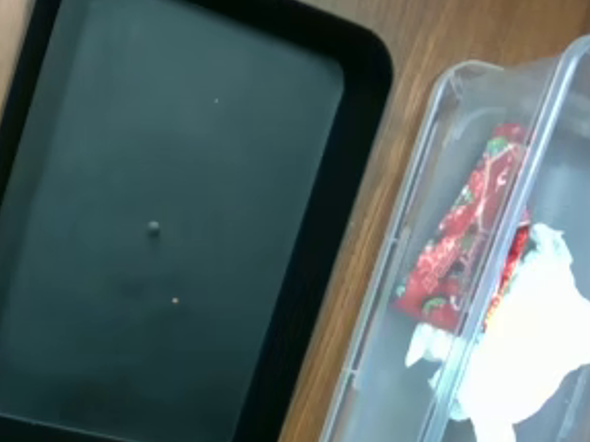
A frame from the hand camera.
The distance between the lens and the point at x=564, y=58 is 338 mm.
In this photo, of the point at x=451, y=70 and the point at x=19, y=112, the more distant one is the point at x=451, y=70.
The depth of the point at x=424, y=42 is 420 mm.
